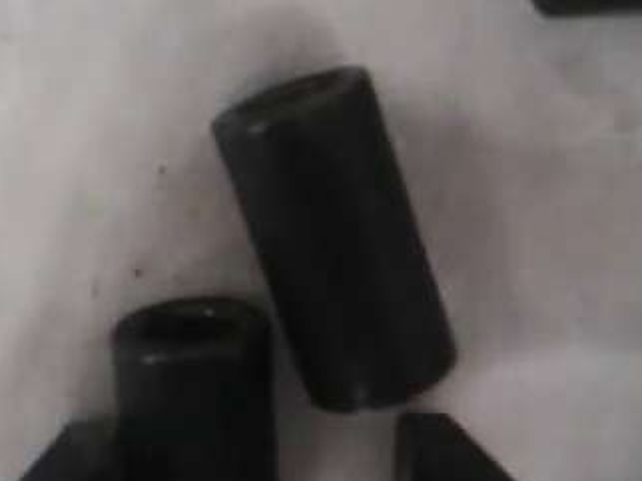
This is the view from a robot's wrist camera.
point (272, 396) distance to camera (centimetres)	11.5
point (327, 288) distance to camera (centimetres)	10.6
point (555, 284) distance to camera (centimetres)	12.5
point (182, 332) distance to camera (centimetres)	11.4
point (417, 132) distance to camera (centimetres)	11.8
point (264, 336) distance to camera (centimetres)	11.2
